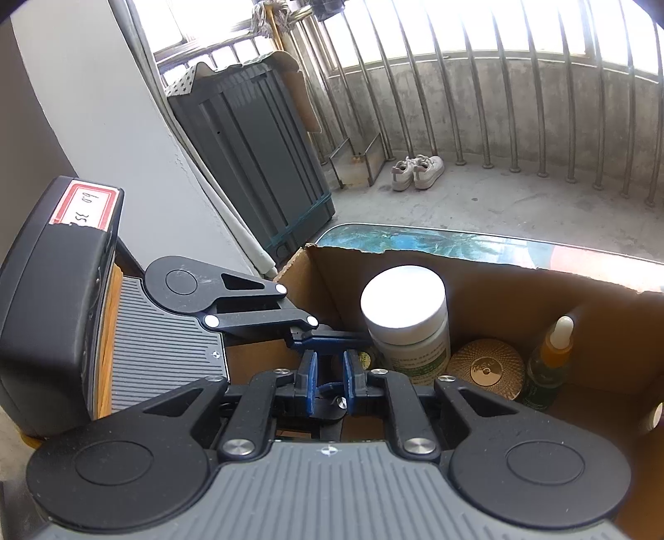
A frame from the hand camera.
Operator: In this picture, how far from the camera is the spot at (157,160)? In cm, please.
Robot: I'd estimate 69.5 centimetres.
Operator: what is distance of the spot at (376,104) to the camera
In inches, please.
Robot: The spot at (376,104) sits about 59.3 inches away.
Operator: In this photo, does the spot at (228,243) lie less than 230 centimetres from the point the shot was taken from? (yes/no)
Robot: yes
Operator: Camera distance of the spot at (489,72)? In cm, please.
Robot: The camera is 106.3 centimetres from the spot at (489,72).
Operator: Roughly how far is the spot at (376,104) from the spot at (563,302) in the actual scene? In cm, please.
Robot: I'd say 169.3 centimetres.
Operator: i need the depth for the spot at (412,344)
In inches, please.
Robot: Approximately 6.8 inches.
